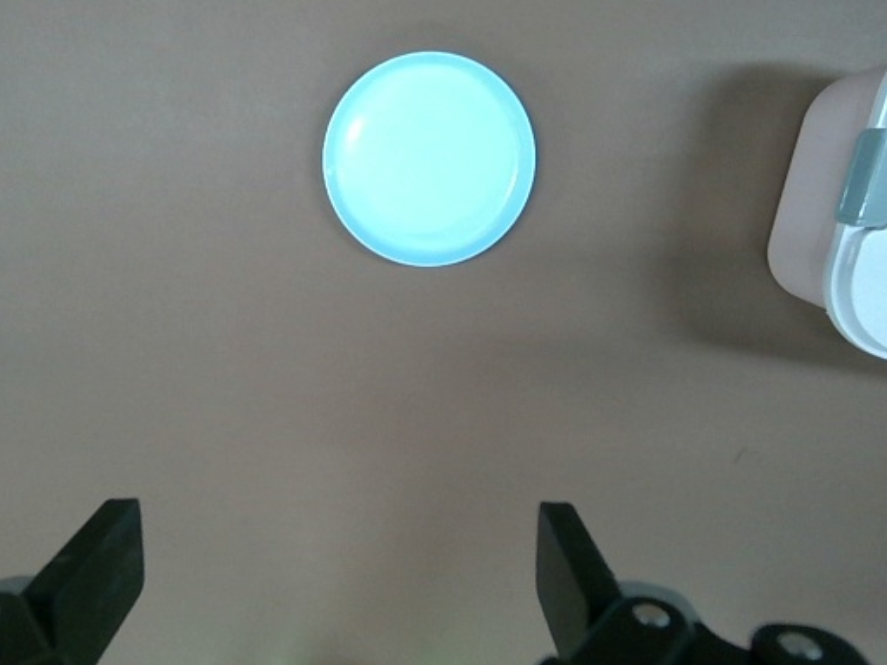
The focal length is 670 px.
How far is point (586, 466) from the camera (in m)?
0.655
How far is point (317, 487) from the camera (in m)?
0.669
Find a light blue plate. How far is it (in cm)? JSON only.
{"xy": [428, 153], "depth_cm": 59.6}
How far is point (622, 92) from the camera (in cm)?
59.1
